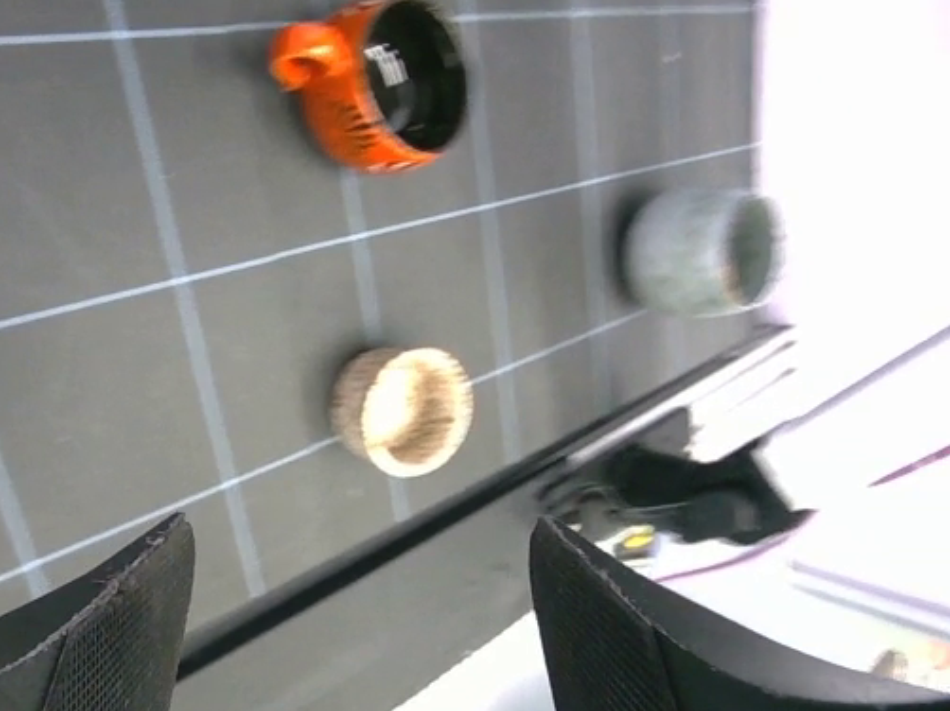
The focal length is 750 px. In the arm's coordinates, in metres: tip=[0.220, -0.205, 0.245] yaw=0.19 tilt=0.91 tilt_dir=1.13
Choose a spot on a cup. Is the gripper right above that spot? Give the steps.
Cup: at (394, 53)
Where the gripper would land: (48, 397)
Error right in the image ≈ 0.169 m
Error up in the image ≈ 0.166 m
Image right, in the arm's axes = (cos(yaw), sin(yaw)) = (cos(0.19), sin(0.19)) = (0.982, 0.189)
Image up, in the arm's axes = (-sin(yaw), cos(yaw)) = (-0.189, 0.982)
Move = error right × image right + error up × image up = 0.169 × (0.982, 0.189) + 0.166 × (-0.189, 0.982) = (0.135, 0.195) m
Target = tip + move = (0.220, -0.205) + (0.135, 0.195) = (0.355, -0.010) m
Distance to move = √(0.135² + 0.195²) = 0.237 m
Lined up (within 0.02 m)? 0.237 ≥ 0.02, so no
